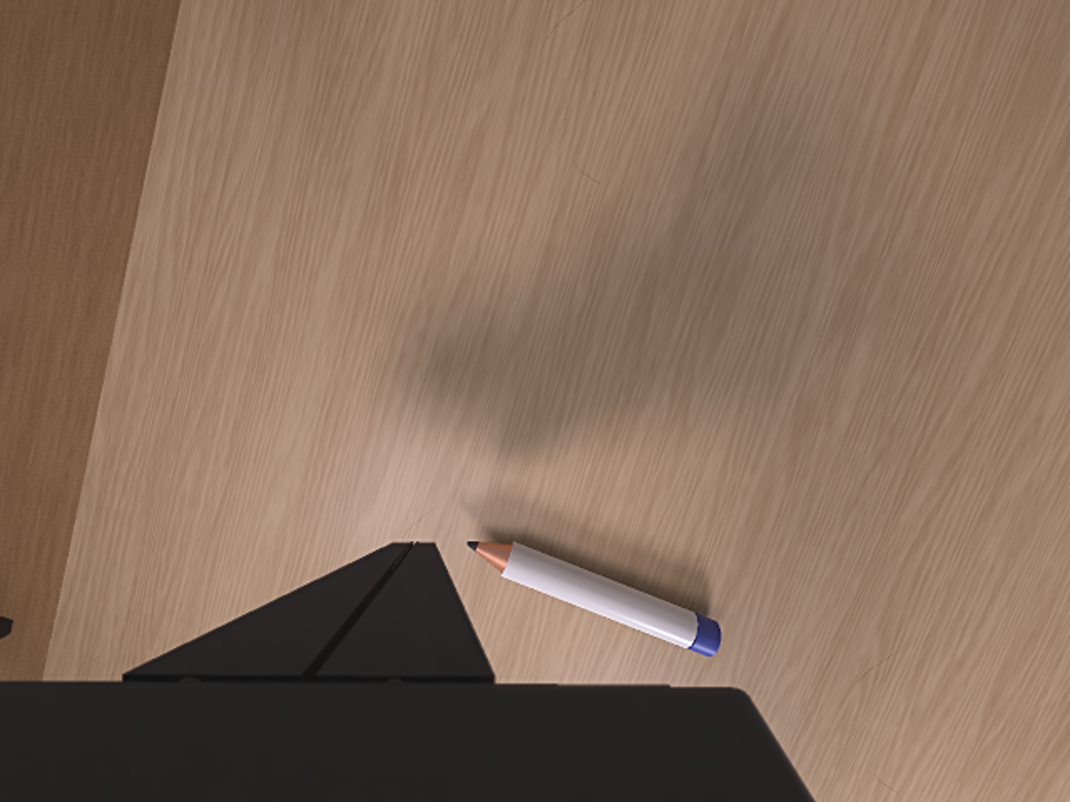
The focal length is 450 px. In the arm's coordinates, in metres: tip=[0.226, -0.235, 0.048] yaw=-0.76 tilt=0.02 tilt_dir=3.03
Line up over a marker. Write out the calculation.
Marker: pixel (602, 595)
Going straight down, the gripper lands at: (457, 495)
Gap right in the image ≈ 0.068 m
Gap up in the image ≈ -0.041 m
Image right, in the arm's axes = (cos(yaw), sin(yaw)) = (cos(-0.76), sin(-0.76)) = (0.725, -0.689)
Image up, in the arm's axes = (-sin(yaw), cos(yaw)) = (0.689, 0.725)
Move = gap right × image right + gap up × image up = 0.068 × (0.725, -0.689) + (-0.041) × (0.689, 0.725) = (0.021, -0.077) m
Goal = tip + move = (0.226, -0.235) + (0.021, -0.077) = (0.247, -0.312) m
Distance to move = √(0.021² + (-0.077)²) = 0.080 m
Lined up already (within 0.02 m)? 0.080 ≥ 0.02, so no
